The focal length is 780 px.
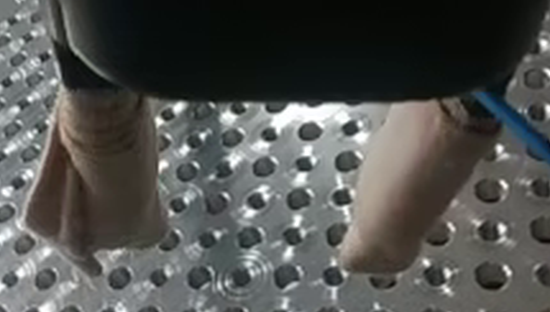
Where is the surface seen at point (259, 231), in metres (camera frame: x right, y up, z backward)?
(-0.005, -0.024, -0.243)

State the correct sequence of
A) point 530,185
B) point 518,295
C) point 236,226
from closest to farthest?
point 518,295 < point 530,185 < point 236,226

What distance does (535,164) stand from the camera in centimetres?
22.9

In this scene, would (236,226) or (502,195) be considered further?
(236,226)

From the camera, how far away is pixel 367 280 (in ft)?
0.724

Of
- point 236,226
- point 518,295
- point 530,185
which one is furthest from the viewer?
point 236,226

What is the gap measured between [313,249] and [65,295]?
8.3 cm

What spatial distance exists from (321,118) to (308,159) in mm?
17

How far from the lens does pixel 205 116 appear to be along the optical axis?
28.4 centimetres

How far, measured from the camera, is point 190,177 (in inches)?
10.53

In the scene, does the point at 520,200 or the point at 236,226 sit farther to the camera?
the point at 236,226

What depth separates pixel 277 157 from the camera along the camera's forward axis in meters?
0.260

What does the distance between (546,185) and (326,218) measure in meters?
0.063

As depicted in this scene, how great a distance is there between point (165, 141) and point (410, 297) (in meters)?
0.112

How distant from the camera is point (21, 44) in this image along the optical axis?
1.141 ft

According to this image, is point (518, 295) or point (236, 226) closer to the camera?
point (518, 295)

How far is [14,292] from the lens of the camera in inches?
10.05

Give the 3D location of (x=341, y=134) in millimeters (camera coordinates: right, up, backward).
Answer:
(22, 7, -259)

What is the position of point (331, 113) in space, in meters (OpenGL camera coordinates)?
(0.019, 0.014, -0.265)

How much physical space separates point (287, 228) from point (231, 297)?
0.028 meters

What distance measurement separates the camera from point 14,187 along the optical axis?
29.1 centimetres

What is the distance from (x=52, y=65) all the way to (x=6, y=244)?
0.306ft

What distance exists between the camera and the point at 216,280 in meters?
0.235
